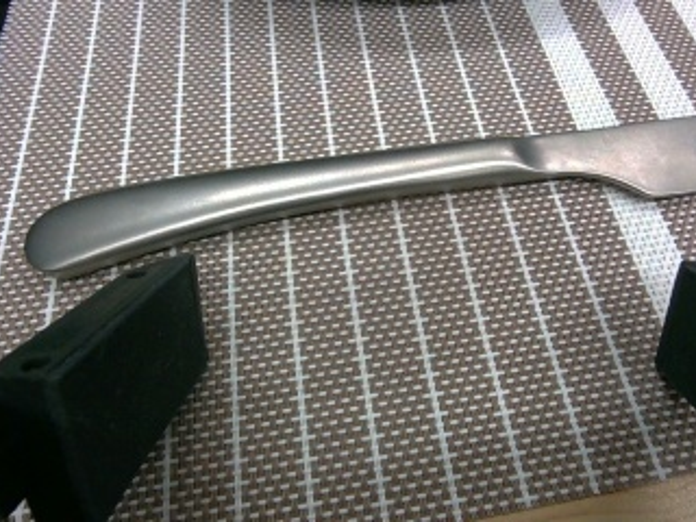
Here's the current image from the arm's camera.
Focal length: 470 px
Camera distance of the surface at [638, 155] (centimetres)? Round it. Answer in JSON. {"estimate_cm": 11}
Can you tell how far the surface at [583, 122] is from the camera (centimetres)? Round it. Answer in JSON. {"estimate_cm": 12}
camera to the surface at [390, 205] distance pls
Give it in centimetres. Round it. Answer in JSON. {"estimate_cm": 11}
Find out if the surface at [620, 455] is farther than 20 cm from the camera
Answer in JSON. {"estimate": false}
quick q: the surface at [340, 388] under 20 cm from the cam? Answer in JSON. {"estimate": true}
